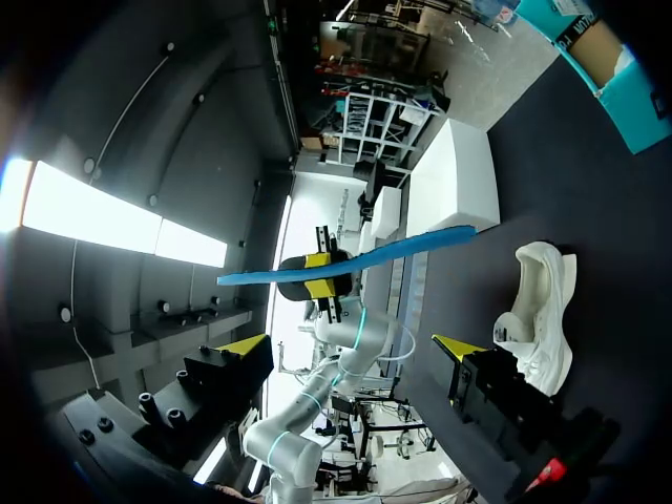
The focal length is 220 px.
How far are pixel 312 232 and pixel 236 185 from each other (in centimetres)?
197.7

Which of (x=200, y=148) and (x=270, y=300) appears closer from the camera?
(x=200, y=148)

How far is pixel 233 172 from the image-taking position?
349.0cm

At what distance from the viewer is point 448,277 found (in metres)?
0.719

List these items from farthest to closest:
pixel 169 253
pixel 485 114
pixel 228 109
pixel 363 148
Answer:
pixel 363 148 → pixel 228 109 → pixel 485 114 → pixel 169 253

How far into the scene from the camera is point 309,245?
4853 mm

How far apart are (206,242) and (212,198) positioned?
1.687 meters

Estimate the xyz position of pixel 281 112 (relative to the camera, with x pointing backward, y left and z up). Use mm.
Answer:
(-3511, 1383, 2876)

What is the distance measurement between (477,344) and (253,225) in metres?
5.152

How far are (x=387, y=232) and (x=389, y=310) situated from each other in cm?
61.4

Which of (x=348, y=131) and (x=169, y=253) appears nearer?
(x=169, y=253)

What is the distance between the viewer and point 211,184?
289.5 centimetres

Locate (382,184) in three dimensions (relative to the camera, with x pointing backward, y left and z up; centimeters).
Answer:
(-356.7, -52.0, 125.6)

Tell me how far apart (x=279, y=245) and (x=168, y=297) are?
2883 mm

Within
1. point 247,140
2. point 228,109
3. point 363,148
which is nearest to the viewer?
point 228,109

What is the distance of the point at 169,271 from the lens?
85.91 inches

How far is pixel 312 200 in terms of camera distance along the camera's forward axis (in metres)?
4.976

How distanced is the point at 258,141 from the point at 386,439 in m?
6.118

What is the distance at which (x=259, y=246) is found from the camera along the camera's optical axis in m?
4.763

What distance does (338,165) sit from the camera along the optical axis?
4963 millimetres

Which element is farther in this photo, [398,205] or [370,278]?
[370,278]

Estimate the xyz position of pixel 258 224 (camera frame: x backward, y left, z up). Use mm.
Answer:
(-4803, 2179, 803)

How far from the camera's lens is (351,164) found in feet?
16.189
